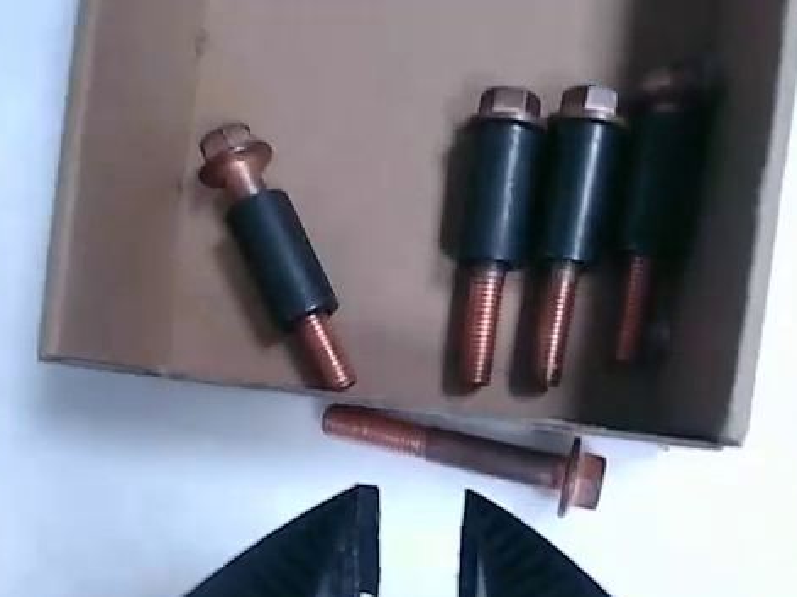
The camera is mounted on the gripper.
Does a 4 centimeters opening suffice to grasp the black cylindrical sleeve at pixel 264,222 across its width? Return a boolean. Answer: True
what is distance of the copper bolt at pixel 640,268 to the camera
Measure in centimeters. Answer: 18.6 centimeters.
What's the biggest dimension of the black cylindrical sleeve at pixel 264,222 (centimeters)? Answer: 3.2 centimeters.
At what distance from the camera does the black cylindrical sleeve at pixel 264,222 appear (centimeters)? Answer: 19.0 centimeters.
